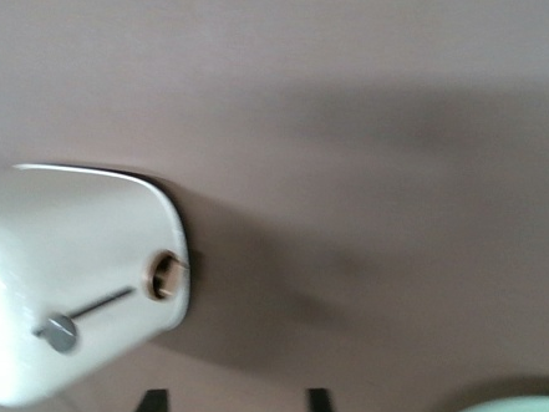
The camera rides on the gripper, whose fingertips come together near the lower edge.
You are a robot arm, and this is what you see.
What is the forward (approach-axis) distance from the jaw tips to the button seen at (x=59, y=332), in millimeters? 118 millimeters
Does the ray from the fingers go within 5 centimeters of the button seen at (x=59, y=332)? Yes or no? No
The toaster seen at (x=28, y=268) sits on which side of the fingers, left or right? Left
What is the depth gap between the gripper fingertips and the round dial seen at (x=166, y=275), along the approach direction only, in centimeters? 20.9 centimeters
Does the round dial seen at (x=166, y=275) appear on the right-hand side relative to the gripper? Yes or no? No
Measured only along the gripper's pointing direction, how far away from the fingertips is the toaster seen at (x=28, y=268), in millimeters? 126 millimeters
